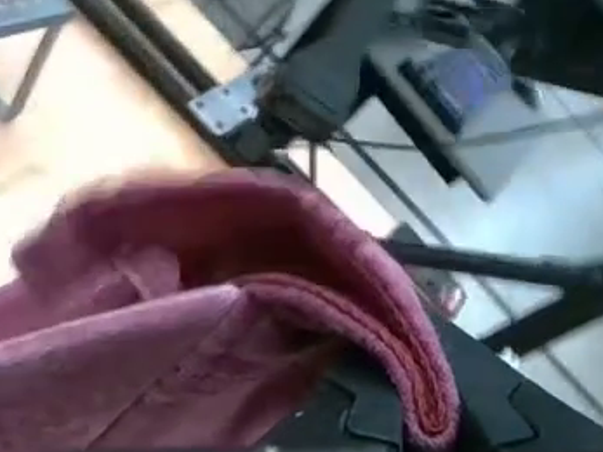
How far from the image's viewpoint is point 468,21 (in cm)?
24.5

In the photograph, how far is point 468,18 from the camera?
244mm

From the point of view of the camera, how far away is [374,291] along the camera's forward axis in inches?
3.27

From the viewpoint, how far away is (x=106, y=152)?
57.4 cm

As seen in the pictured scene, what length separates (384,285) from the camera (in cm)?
8.2

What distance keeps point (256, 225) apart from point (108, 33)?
641 mm

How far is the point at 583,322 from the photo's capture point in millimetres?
574

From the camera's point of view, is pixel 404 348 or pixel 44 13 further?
pixel 44 13

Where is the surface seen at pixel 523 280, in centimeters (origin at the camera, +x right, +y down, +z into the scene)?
(24.3, 6.0, 59.5)

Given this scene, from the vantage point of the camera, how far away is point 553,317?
597 millimetres

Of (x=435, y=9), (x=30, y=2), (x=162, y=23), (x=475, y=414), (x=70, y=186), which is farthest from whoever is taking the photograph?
(x=162, y=23)

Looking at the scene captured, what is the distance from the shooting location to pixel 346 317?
0.274 ft

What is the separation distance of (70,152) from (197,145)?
0.508 feet

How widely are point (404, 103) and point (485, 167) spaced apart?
0.637 ft

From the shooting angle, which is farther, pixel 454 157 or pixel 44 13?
pixel 454 157

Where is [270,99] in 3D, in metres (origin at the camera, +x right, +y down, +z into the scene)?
(-0.032, -0.136, 0.612)

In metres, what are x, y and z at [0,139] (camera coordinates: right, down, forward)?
(-0.258, -0.074, 0.507)

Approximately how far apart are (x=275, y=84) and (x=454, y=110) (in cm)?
51.3

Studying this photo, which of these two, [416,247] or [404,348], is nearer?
[404,348]

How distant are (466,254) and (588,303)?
0.14m

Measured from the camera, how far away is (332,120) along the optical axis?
23.48 inches

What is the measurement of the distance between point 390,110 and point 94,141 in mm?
548

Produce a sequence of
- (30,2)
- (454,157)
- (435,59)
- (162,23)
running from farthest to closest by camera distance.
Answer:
(435,59) > (454,157) > (162,23) > (30,2)
